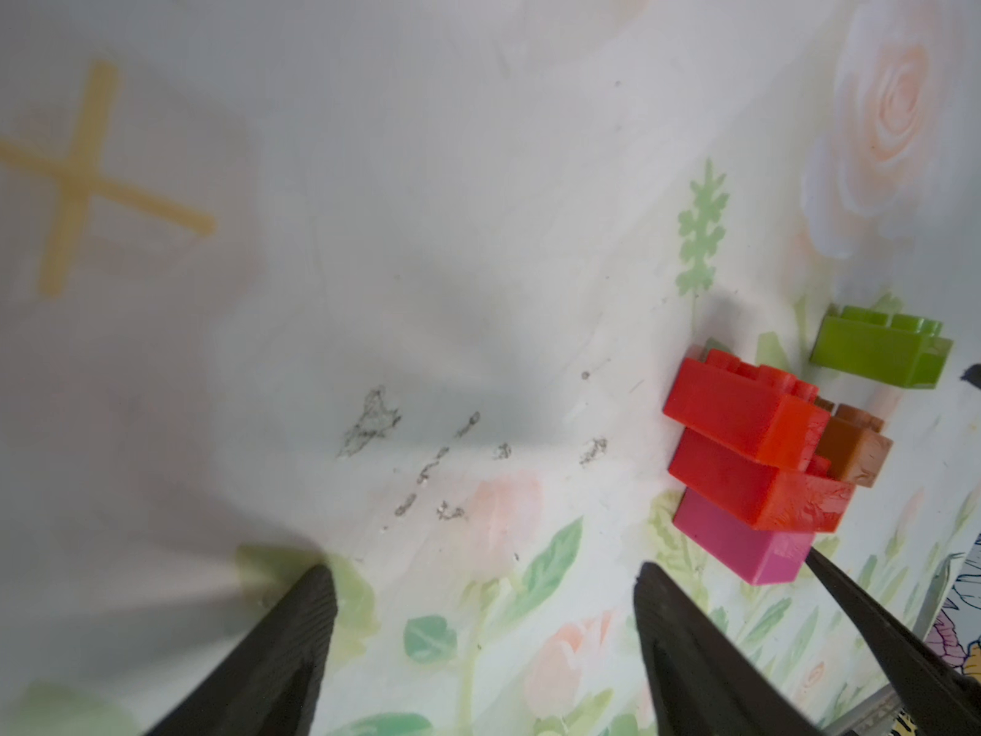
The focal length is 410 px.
Operator: If I wanted my jaws lined up with the green brick, how far would I slide sideways?
Robot: 15.4 centimeters to the right
Operator: What advance is still needed to bring the fingertips level with the green brick?
Robot: 7.9 centimeters
